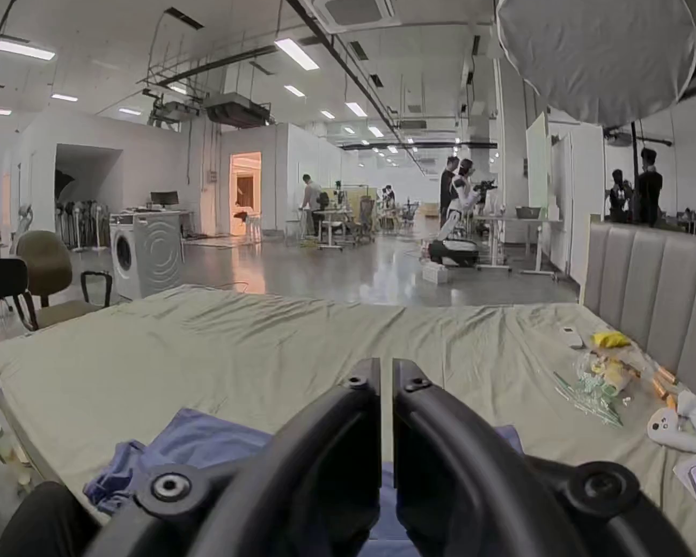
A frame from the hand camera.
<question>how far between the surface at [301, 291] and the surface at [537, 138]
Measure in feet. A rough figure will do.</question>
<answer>around 12 feet</answer>
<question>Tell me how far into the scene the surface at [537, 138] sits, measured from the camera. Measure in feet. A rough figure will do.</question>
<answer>around 11 feet</answer>
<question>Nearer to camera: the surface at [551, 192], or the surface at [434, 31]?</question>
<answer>the surface at [551, 192]</answer>
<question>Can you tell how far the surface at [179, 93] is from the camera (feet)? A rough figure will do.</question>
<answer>around 18 feet</answer>
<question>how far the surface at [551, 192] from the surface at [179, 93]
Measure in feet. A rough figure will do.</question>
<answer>around 26 feet</answer>
